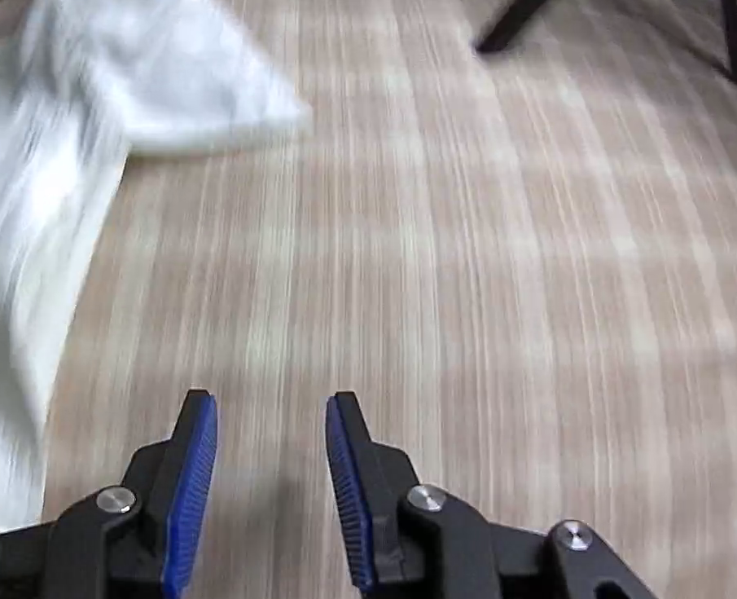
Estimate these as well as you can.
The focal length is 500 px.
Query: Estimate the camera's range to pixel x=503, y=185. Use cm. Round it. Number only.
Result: 19
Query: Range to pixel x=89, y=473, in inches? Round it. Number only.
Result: 5
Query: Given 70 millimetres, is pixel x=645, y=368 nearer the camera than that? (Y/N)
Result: N.
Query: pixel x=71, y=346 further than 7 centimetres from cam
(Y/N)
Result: Y.
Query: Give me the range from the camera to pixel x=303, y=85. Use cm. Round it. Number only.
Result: 20
